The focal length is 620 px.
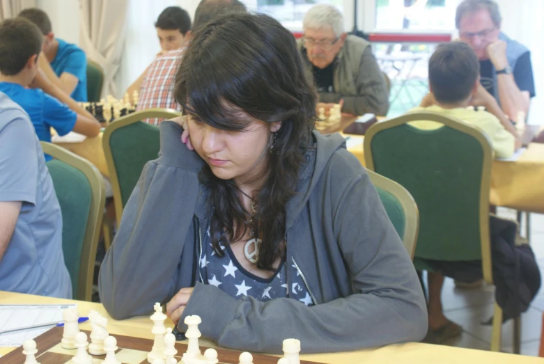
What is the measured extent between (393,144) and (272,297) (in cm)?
134

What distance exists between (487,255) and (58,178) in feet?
5.27

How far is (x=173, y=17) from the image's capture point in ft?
13.6

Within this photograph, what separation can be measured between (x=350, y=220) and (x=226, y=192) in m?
0.29

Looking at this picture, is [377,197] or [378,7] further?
[378,7]

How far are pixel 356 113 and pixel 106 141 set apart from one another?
177cm

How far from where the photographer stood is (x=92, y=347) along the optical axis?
102 cm

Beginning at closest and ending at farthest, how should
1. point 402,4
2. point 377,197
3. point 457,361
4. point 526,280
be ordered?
point 457,361
point 377,197
point 526,280
point 402,4

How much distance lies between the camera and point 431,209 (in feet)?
8.26

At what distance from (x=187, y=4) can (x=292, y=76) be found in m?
5.25

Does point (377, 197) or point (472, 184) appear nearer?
point (377, 197)

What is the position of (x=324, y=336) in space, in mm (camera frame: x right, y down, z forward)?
(90, 266, 1074)

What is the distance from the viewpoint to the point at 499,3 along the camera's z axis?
539 centimetres

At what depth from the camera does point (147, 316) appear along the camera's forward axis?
128 centimetres

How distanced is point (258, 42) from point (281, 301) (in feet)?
1.54

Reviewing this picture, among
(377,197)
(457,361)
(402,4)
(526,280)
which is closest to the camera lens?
(457,361)

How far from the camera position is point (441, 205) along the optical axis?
249 centimetres

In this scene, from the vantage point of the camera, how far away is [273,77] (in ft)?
3.77

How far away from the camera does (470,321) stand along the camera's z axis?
2967mm

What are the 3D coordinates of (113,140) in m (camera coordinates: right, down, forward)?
(-0.71, -0.19, 2.80)

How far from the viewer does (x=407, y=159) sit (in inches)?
97.7

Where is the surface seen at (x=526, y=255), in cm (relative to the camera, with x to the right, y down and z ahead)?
(96, 28, 235)

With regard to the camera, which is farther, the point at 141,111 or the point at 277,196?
the point at 141,111
